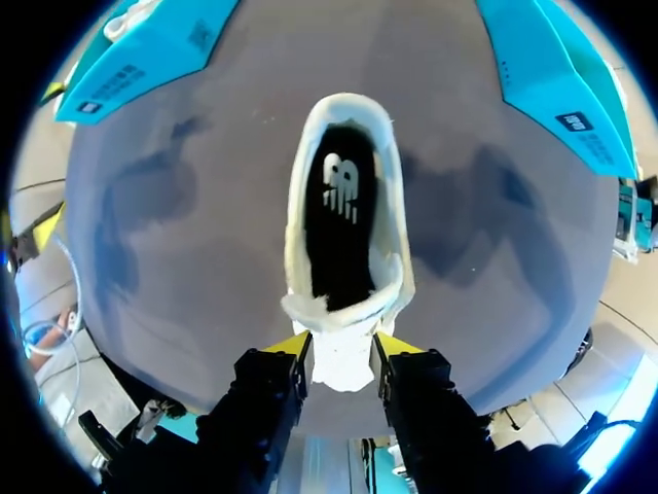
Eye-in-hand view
**Work out how far the surface at x=189, y=392 is from the camera's viewpoint. Roughly is fine.**
303 millimetres

**What's the 3D distance the surface at x=233, y=310 to the surface at x=189, y=392? Roughly is fine.**
300 millimetres

**Camera distance of the surface at x=168, y=176? Roughly is fine.**
200 millimetres

**How far from the camera would you say the surface at x=224, y=267 is? Roughly is fine.**
233 millimetres

**How far do you reckon the surface at x=462, y=152 is from the surface at x=168, y=176? Roughly is fine.**
366 millimetres

**What's the z-distance of the surface at x=462, y=152 from the camera? Roughly is fine.**
204 millimetres

**Camera-to-surface at x=504, y=314 range? Roughly is fine.**
265 millimetres

